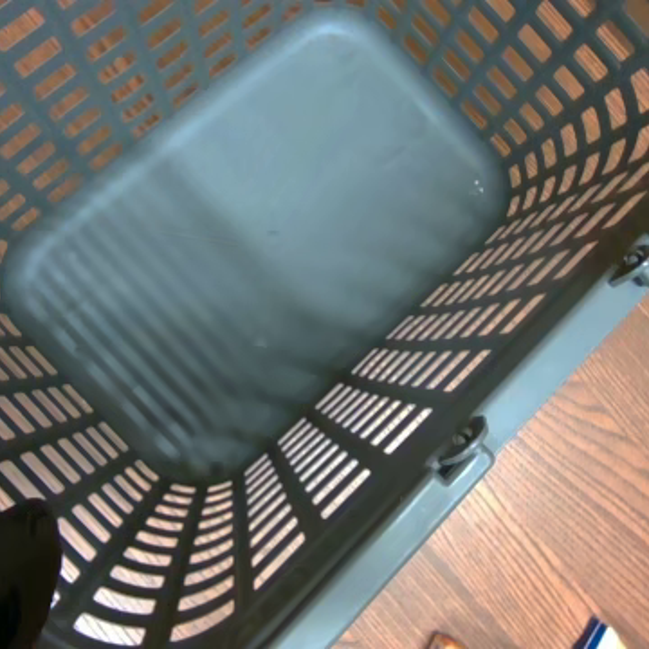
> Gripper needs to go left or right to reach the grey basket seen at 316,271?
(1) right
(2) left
2
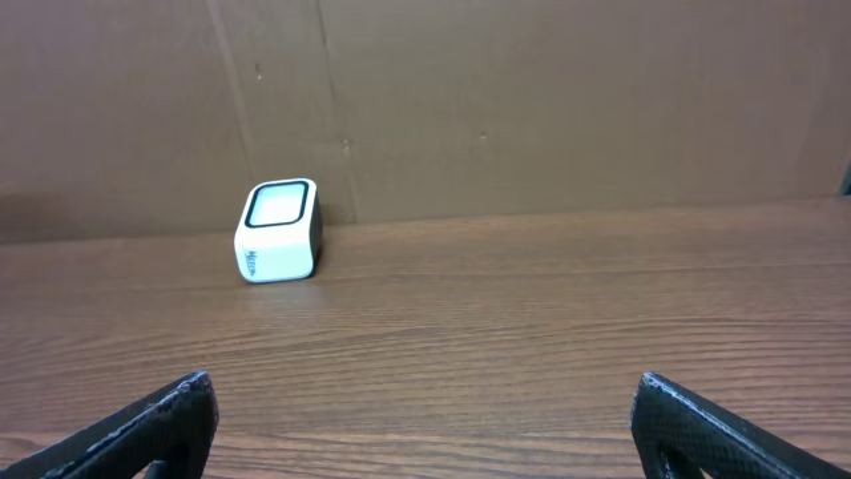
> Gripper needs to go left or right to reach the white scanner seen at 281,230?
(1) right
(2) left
2
